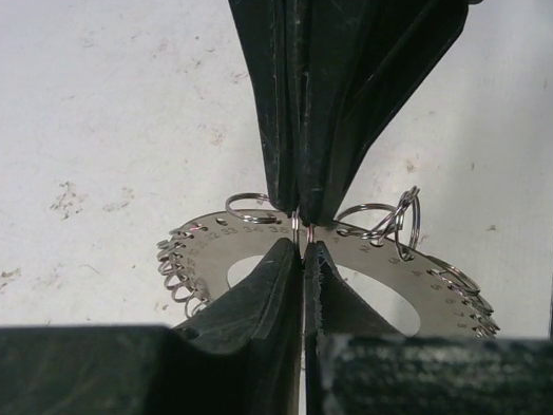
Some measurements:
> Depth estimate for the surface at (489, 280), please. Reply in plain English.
In this image, the depth of the surface at (489, 280) is roughly 0.259 metres.
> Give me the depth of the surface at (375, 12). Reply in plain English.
The distance between the lens and the surface at (375, 12) is 0.098 metres.
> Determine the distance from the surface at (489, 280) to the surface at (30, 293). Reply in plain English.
The 3D distance between the surface at (489, 280) and the surface at (30, 293) comes to 0.302 metres.
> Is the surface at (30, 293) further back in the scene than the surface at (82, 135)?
No
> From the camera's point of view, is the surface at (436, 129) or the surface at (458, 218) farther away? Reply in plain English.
Of the pair the surface at (458, 218) and the surface at (436, 129), the one farther out is the surface at (436, 129).
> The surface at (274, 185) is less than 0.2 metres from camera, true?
Yes
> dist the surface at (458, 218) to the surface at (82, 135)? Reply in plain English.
The distance of the surface at (458, 218) from the surface at (82, 135) is about 0.319 metres.
